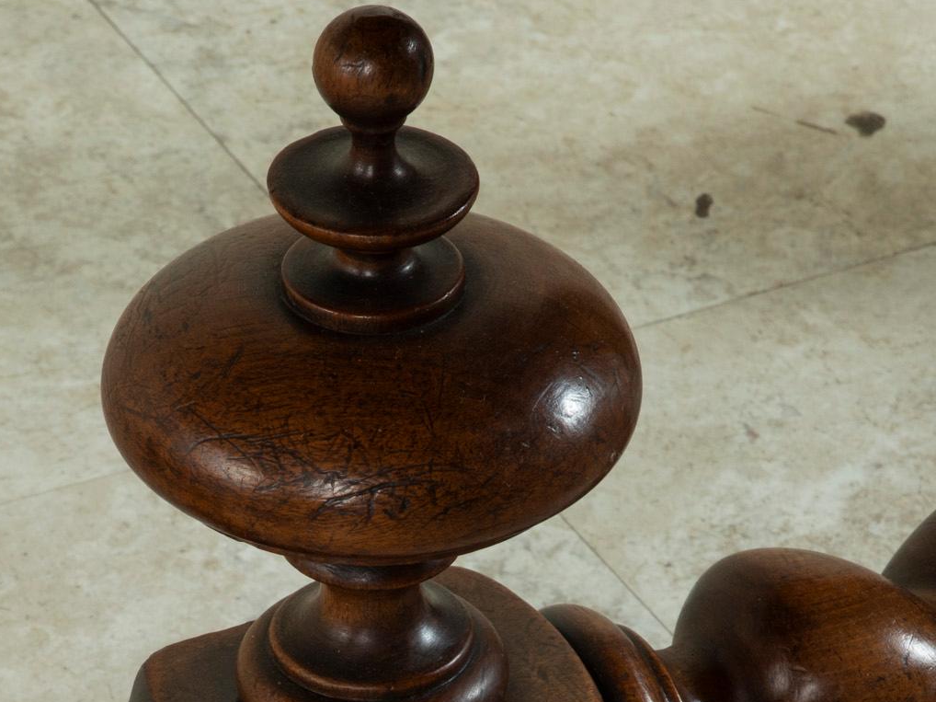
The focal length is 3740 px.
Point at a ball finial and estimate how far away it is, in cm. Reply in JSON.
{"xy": [371, 186], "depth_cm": 77.0}
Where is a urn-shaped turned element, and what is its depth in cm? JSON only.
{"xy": [373, 403], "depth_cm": 76.4}
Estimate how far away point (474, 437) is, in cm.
76.8
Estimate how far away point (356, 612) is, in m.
0.84
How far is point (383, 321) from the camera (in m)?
0.77
